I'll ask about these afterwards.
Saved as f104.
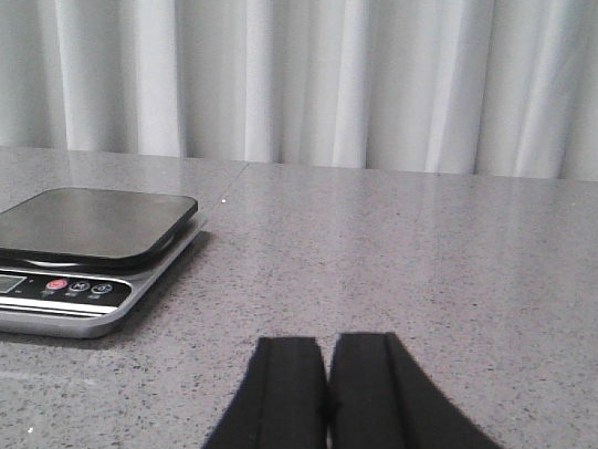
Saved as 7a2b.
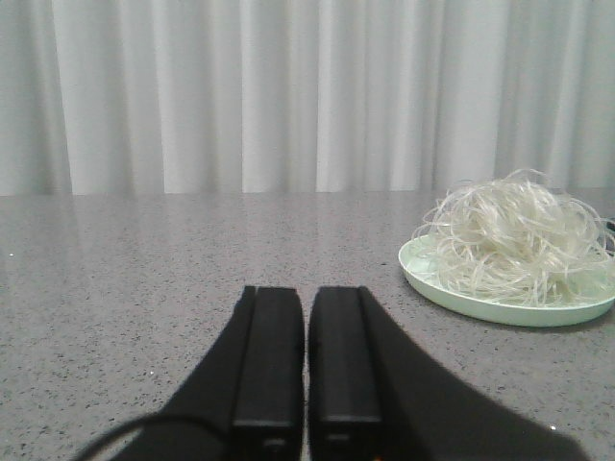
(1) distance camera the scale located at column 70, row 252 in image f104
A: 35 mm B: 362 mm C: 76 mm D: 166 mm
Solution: B
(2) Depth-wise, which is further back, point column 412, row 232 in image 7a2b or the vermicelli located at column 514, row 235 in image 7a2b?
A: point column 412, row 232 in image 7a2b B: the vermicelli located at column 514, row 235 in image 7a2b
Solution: A
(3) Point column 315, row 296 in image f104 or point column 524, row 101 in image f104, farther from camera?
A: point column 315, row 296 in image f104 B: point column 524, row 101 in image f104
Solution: B
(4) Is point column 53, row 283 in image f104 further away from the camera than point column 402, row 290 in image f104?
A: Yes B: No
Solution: B
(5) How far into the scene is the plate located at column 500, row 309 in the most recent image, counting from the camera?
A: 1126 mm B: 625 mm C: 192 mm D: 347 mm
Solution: D
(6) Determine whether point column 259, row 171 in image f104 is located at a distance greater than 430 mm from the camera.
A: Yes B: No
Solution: A
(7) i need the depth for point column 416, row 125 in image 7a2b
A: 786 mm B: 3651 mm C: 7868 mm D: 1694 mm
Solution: A
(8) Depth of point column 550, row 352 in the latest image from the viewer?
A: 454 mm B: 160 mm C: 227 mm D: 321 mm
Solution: D
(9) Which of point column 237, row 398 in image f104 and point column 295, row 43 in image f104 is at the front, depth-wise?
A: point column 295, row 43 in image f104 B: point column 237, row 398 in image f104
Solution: B
